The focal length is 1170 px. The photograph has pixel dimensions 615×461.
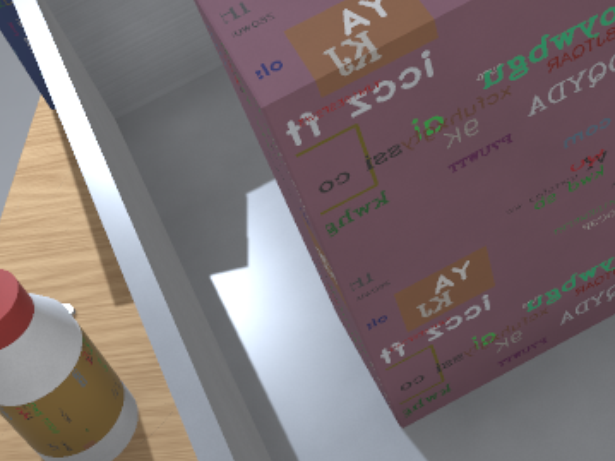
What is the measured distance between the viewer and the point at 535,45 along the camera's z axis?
1.086 ft

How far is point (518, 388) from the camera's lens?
456 mm

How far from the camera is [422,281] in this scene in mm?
392

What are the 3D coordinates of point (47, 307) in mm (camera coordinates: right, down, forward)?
(-101, 30, 458)

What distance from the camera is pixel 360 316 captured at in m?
0.391

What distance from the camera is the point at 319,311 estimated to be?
51.0 cm

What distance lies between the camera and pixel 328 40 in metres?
0.313

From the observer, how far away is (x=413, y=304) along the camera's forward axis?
0.400 meters

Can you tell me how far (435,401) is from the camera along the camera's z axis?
455 millimetres

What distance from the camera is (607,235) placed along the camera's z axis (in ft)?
1.376
